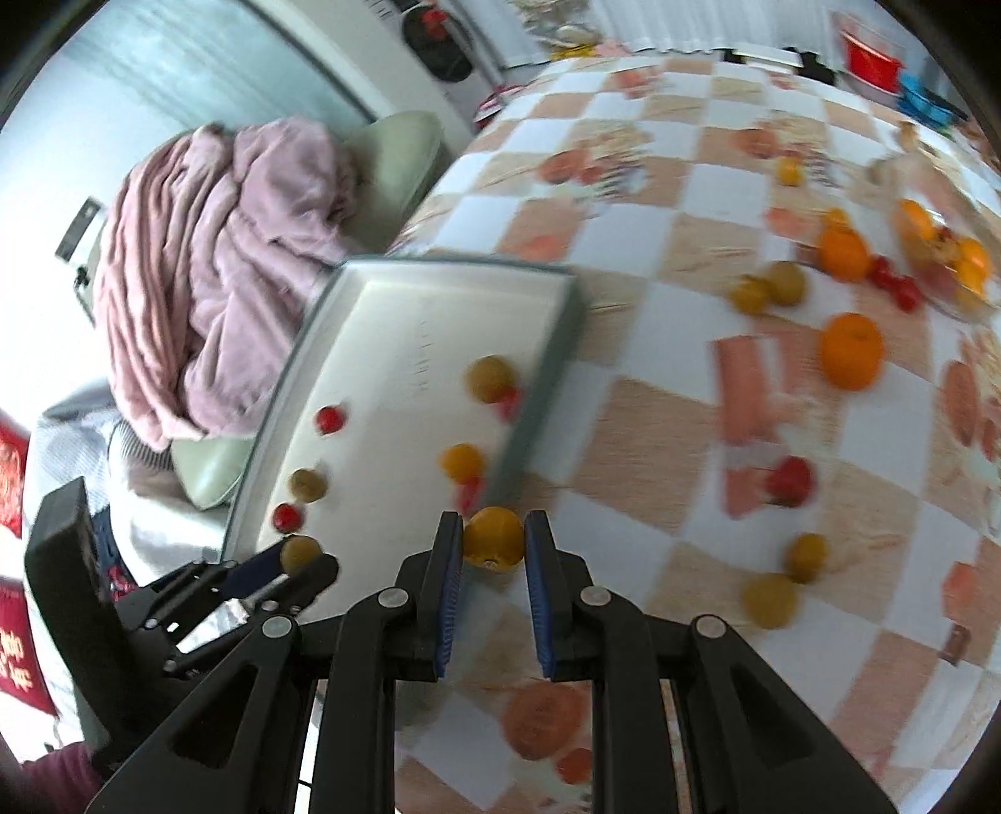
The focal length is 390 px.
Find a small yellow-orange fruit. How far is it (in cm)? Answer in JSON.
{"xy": [493, 539], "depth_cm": 11.4}
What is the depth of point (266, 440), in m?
0.28
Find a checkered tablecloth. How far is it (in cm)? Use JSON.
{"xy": [626, 251], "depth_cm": 21.8}
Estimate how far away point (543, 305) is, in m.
0.23
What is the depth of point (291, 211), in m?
0.45
